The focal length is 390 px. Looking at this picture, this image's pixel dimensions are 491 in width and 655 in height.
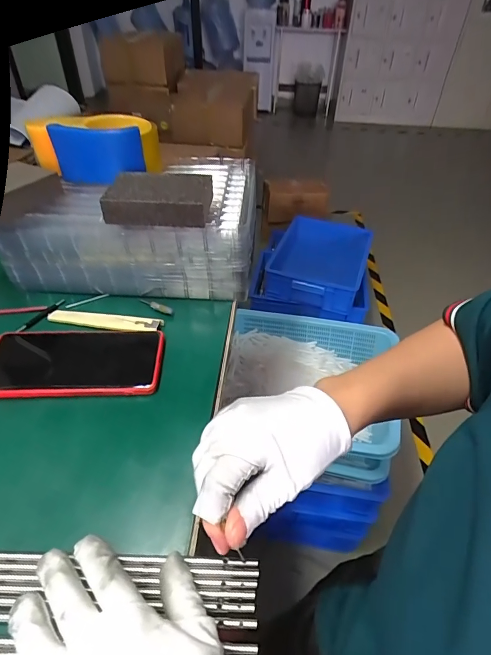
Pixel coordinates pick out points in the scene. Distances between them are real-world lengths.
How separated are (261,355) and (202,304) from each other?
0.373 metres

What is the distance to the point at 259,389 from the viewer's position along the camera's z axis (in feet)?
2.482

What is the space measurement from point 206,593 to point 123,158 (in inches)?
16.41

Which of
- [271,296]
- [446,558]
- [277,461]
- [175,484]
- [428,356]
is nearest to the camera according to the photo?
[446,558]

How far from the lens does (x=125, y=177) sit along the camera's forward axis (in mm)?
398

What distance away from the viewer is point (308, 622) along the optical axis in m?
0.379

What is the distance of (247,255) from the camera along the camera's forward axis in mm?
413

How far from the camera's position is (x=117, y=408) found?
0.344 m

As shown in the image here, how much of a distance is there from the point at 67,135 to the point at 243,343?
1.698 ft

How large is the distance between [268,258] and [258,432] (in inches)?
48.72

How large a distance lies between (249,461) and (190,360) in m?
0.176

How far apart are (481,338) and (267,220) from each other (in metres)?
1.515

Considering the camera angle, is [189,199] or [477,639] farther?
[189,199]

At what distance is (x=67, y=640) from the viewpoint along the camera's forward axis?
0.206 m

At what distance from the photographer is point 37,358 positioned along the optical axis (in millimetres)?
491

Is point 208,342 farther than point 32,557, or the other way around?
point 208,342

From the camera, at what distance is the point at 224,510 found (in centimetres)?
22.7

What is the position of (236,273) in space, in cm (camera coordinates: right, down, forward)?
(-1.0, -5.9, 42.1)

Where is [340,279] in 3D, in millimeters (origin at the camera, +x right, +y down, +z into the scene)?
(376, -189, 1538)

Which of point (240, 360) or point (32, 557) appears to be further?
point (240, 360)

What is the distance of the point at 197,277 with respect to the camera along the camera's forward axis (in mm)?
428

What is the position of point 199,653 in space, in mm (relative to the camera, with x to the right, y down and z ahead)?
(-23, 160, 190)

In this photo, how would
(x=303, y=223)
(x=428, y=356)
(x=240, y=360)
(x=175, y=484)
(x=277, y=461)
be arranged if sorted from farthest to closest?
(x=303, y=223), (x=240, y=360), (x=428, y=356), (x=175, y=484), (x=277, y=461)
